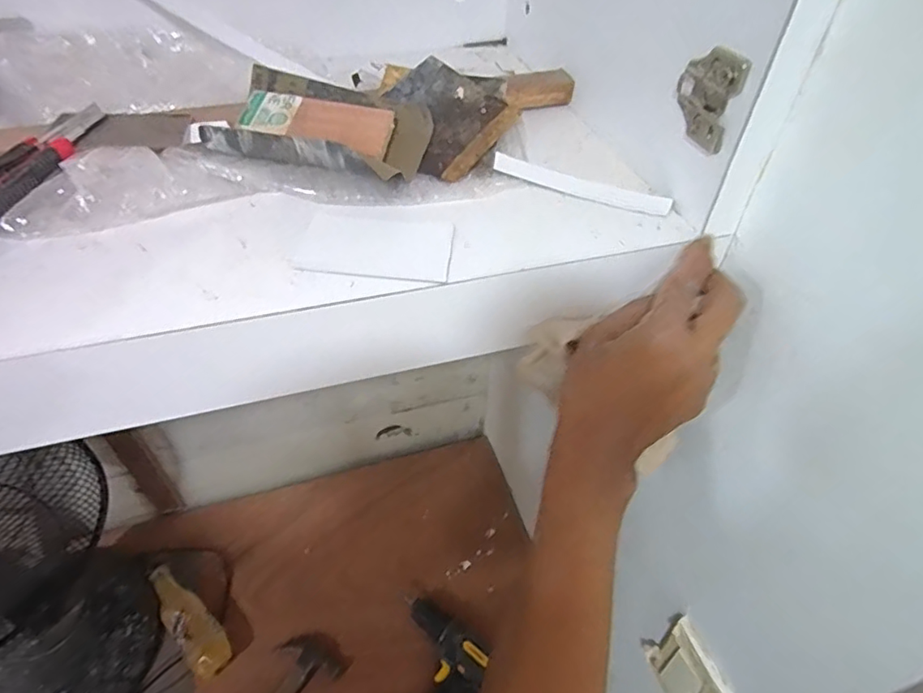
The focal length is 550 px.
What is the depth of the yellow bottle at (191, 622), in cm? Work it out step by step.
Opposite edges: (158, 565), (218, 672)
Actual span ≈ 19.2 cm
Apparent span = √((218 − 158)² + (672 − 565)²) = 123 px
Depth = focal length × actual span / apparent span = 550 × 19.2 / 123 = 85.9 cm
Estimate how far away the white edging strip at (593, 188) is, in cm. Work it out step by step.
Opposite edges: (493, 162), (670, 211)
Actual span ≈ 13.2 cm
Apparent span = √((670 − 493)² + (211 − 162)²) = 184 px
Depth = focal length × actual span / apparent span = 550 × 13.2 / 184 = 39.5 cm
